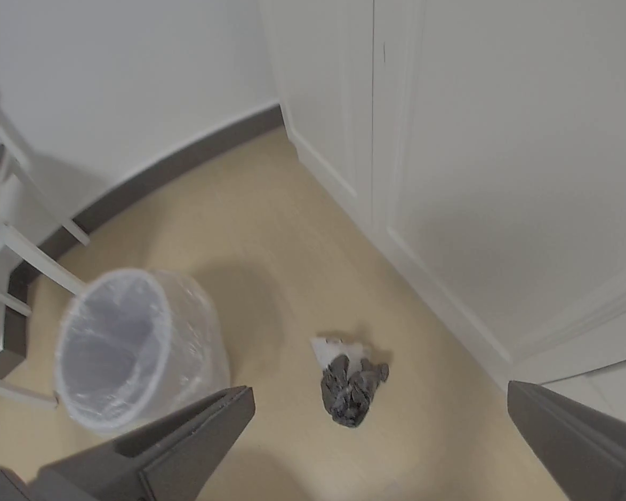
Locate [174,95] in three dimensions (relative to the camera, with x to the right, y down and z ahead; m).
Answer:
(-0.412, -0.428, 0.707)

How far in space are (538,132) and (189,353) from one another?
1.407ft

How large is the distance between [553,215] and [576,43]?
5.25 inches

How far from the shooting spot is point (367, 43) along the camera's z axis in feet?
0.881

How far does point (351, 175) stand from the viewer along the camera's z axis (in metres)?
0.511

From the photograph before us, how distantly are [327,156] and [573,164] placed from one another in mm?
484

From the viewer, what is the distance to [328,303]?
1.897ft

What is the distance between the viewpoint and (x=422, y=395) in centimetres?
44.5

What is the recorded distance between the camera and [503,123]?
0.174 metres

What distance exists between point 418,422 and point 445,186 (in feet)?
1.343

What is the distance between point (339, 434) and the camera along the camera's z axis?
0.437 meters

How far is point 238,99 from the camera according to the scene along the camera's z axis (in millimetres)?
814

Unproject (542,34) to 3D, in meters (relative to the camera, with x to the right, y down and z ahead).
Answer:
(0.137, -0.142, 0.107)

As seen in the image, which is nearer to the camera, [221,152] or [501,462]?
[501,462]

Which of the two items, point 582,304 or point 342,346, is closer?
point 582,304

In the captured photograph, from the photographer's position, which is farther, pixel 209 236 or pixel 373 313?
pixel 209 236

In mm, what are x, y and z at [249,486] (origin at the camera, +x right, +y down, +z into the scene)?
(-136, 417, 408)

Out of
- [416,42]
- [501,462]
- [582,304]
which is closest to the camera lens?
[582,304]

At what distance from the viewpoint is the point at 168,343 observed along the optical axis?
0.325 m

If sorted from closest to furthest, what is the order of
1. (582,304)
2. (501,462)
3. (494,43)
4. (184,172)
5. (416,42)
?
(494,43) → (582,304) → (416,42) → (501,462) → (184,172)

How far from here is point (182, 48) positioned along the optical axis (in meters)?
0.622

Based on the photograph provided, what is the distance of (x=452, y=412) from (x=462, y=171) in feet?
1.403

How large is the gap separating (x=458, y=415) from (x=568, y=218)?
42.2cm
